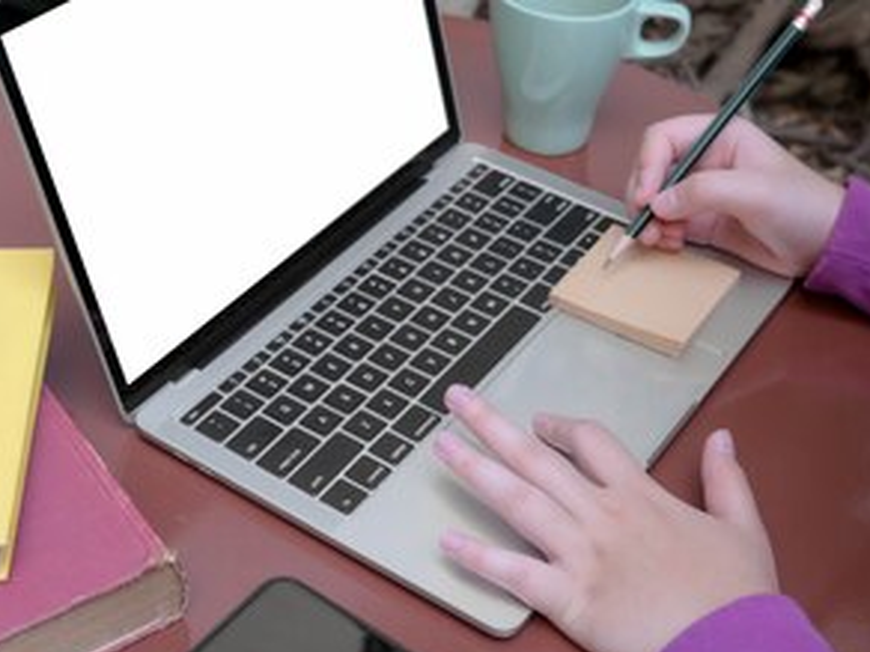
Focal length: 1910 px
- est. length of the orange sticky note at x=645, y=293: 0.082 m
- distance between the orange sticky note at x=645, y=293 and the laptop keyboard at x=400, y=337: 0.122 m
